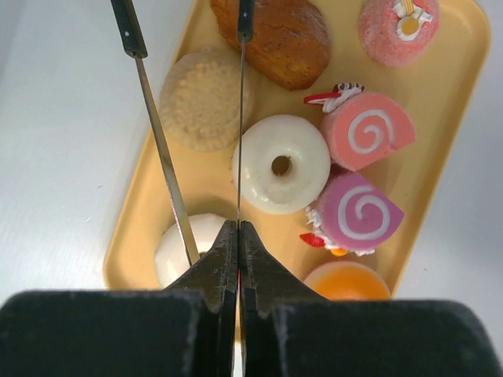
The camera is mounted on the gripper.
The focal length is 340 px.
### Does nudging the white donut at pixel (284, 140) on its right side, as the camera sees it, move it farther or closer, relative to the pink round cake at pixel (398, 33)?
farther

### Copying the photo's arrangement of the white donut at pixel (284, 140) and the pink round cake at pixel (398, 33) onto a shelf, which side would the pink round cake at pixel (398, 33) occupy, left or right?
right

